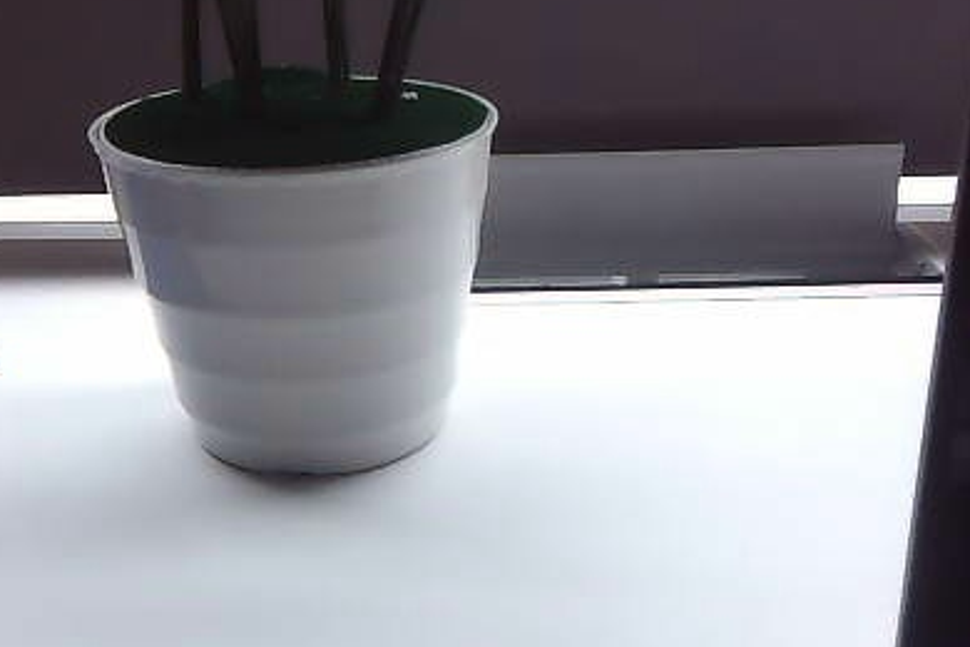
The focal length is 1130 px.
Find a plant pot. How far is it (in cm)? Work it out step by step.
Position in the image: (307, 287)
Opposite edges: (147, 291), (470, 276)
Apparent span = sqrt((470 - 147)^2 + (291 - 276)^2) = 323 px
Real span ≈ 12.4 cm
Distance = focal length * real span / apparent span = 1130 * 12.4 / 323 = 43.4 cm
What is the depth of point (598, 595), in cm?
38.0
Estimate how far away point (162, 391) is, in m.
0.529
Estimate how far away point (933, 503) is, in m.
0.281
